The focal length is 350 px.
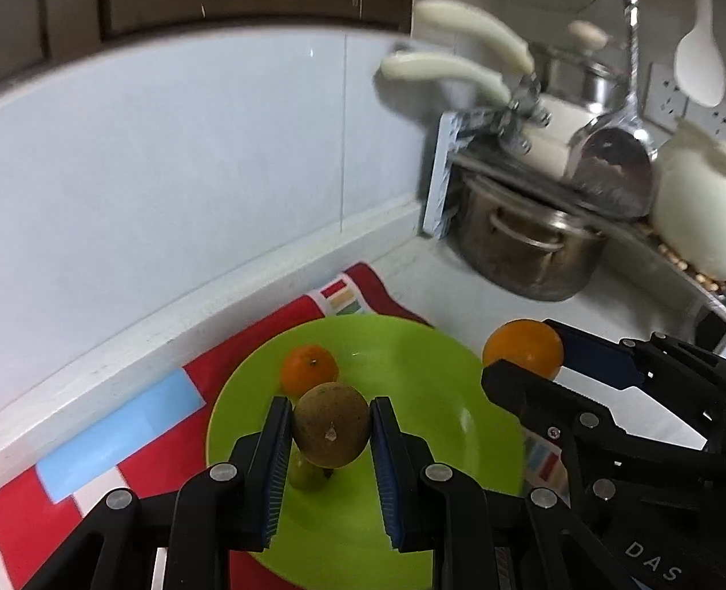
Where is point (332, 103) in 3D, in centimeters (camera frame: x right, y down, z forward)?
(-2.2, -16.1, 26.3)

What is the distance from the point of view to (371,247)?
14.99 inches

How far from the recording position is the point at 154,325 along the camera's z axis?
232mm

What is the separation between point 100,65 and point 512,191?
13.90 inches

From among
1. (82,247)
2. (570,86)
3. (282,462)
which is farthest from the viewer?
(570,86)

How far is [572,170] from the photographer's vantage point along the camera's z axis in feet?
0.935

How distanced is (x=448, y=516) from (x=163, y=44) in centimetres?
24.9

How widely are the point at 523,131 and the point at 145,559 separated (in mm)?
408

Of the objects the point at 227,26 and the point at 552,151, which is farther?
the point at 552,151

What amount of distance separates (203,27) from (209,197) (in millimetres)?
146

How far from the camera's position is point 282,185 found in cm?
27.0

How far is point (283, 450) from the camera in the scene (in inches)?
3.69

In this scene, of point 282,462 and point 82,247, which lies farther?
point 82,247

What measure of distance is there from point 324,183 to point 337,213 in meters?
0.041

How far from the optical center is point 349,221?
0.358 meters

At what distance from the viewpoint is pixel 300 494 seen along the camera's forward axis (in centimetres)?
19.3

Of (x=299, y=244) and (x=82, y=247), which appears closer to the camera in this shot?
(x=82, y=247)

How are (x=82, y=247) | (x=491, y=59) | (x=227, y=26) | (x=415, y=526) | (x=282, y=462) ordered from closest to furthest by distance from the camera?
(x=415, y=526) → (x=282, y=462) → (x=82, y=247) → (x=227, y=26) → (x=491, y=59)

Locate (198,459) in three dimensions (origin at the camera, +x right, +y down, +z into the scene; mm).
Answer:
(-113, 114, 205)

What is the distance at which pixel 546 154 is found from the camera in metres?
0.298

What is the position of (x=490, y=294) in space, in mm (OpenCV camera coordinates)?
(143, -2, 377)

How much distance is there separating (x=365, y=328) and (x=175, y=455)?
0.598 ft

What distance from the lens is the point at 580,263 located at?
0.339 metres
